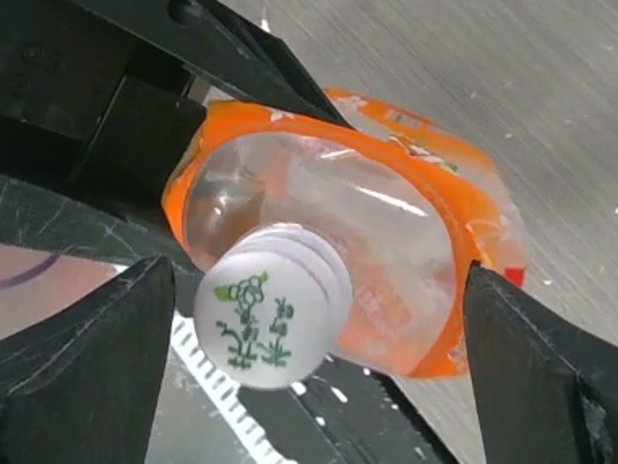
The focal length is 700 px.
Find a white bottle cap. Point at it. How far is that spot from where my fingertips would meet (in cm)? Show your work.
Where the fingertips would meet: at (313, 276), depth ≈ 14.9 cm
White bottle cap: at (274, 296), depth ≈ 14.0 cm
Ahead = object depth - fingertip depth = 14.0 - 14.9 = -0.9 cm
Right of the fingertips ≈ -0.8 cm
Down from the fingertips ≈ 0.3 cm
Straight-line distance = sqrt(ahead^2 + right^2 + down^2) = sqrt((-0.9)^2 + (-0.8)^2 + 0.3^2) = 1.2 cm
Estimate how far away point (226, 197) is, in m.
0.187
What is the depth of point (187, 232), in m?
0.199
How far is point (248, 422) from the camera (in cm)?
54.5
